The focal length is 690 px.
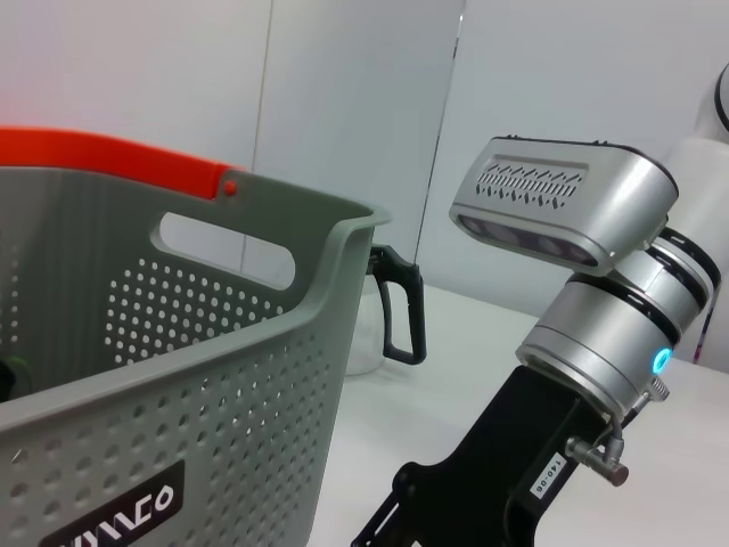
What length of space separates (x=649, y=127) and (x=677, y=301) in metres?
0.626

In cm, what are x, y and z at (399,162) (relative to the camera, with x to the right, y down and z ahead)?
(5.5, -15.3, 91.0)

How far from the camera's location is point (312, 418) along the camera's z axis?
331mm

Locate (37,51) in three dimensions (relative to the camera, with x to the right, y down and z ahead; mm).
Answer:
(-202, -143, 441)

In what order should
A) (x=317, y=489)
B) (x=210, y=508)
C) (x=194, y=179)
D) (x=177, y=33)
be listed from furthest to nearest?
(x=177, y=33), (x=194, y=179), (x=317, y=489), (x=210, y=508)

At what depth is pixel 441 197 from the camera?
99.1cm

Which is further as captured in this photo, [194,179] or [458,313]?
[458,313]

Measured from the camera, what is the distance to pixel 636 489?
0.518 metres

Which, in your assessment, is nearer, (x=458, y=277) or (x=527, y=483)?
(x=527, y=483)

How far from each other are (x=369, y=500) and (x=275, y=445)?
16.1 centimetres

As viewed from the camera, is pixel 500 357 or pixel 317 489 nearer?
pixel 317 489

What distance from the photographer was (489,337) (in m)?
0.804

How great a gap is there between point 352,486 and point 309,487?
4.41 inches

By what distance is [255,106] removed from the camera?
2.085 feet

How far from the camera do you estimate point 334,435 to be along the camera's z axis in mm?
517

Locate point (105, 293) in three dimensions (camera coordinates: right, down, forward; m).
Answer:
(-0.167, 0.010, 0.462)

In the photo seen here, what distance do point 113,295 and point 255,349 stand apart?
0.769 feet

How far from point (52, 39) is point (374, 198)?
1.592ft

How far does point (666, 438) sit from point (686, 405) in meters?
0.106

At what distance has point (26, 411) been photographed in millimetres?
179

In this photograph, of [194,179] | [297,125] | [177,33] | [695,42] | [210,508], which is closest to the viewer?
[210,508]

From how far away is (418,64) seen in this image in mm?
880

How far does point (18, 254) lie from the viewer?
43.7 centimetres
